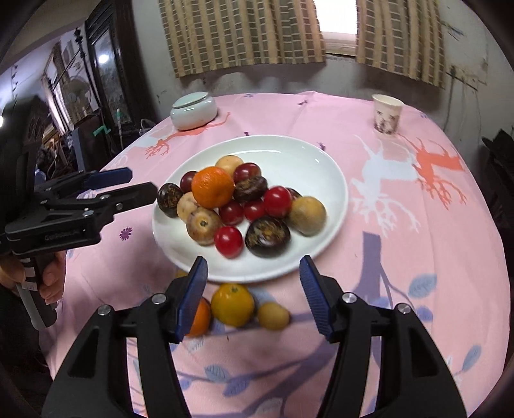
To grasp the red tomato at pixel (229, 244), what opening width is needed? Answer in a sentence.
The true width of the red tomato at pixel (229, 244) is 0.03m.
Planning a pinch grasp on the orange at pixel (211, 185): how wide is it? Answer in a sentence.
Measured across, the orange at pixel (211, 185) comes to 0.05m.
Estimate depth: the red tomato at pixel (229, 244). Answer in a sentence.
By my estimate, the red tomato at pixel (229, 244) is 0.20m from the camera.
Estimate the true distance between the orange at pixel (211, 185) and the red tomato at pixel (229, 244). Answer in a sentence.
The vector from the orange at pixel (211, 185) to the red tomato at pixel (229, 244) has a length of 0.06m.
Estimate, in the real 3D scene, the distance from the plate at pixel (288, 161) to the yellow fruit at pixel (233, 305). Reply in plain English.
Straight-line distance, the plate at pixel (288, 161) to the yellow fruit at pixel (233, 305): 0.23m.
